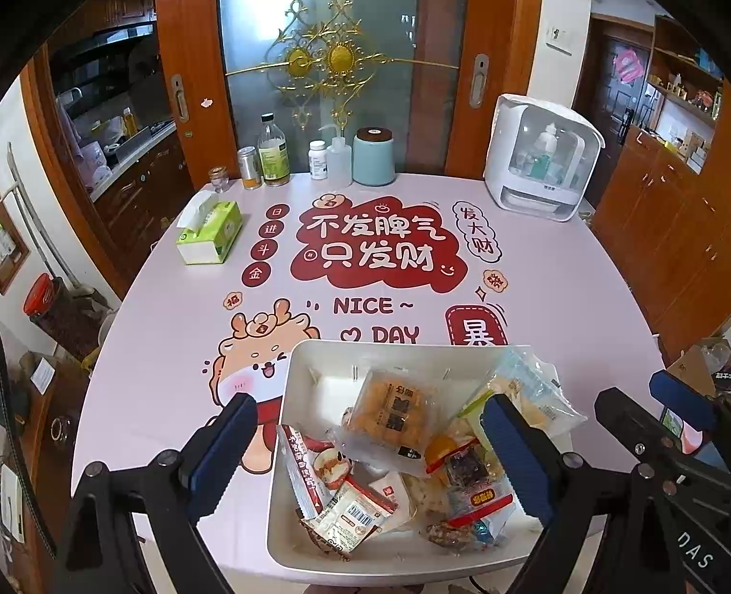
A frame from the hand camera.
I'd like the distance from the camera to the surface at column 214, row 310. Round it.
46 centimetres
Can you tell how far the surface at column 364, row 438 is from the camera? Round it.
26 centimetres
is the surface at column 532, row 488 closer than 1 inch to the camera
nope
